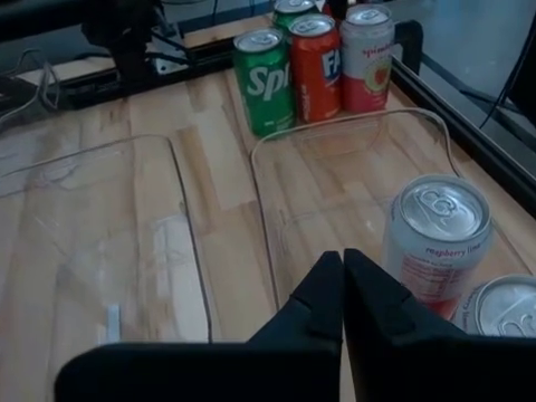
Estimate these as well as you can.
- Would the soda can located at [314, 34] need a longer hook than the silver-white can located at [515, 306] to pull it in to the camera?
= yes
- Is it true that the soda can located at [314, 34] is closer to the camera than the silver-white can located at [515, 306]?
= no
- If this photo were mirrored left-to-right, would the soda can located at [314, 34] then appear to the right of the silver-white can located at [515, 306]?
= yes
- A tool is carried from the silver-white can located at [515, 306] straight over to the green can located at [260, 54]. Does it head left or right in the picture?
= left
